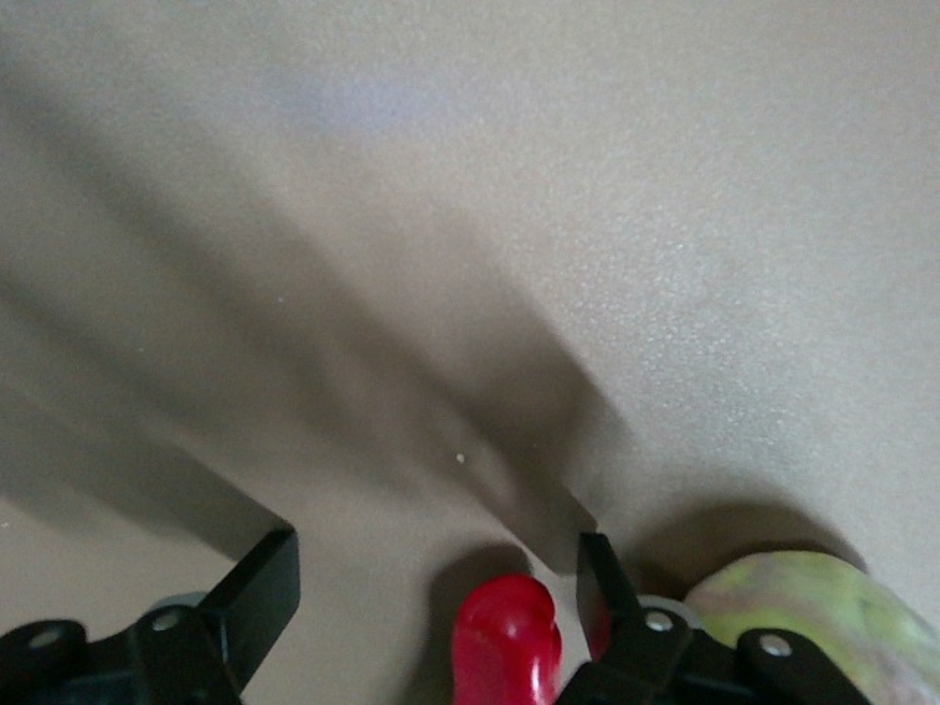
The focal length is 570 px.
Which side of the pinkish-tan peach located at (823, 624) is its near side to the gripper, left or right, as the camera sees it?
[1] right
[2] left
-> 2
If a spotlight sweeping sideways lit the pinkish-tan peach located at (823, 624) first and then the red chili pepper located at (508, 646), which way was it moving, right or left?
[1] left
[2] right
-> 1
